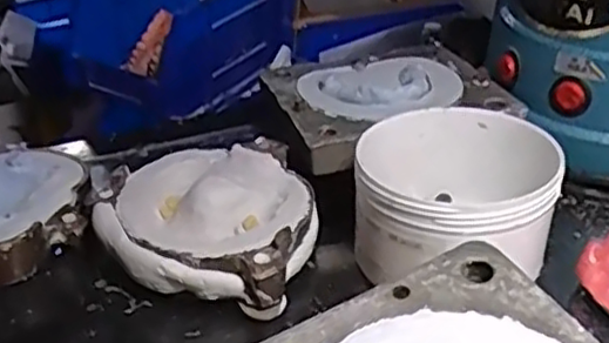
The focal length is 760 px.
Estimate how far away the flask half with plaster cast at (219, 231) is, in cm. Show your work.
Edges: (93, 227), (319, 227)
True span ≈ 11.6 cm
Apparent span = 319 - 93 = 226 px
Distance from the camera = focal length · true span / apparent span = 760 · 11.6 / 226 = 39.0 cm
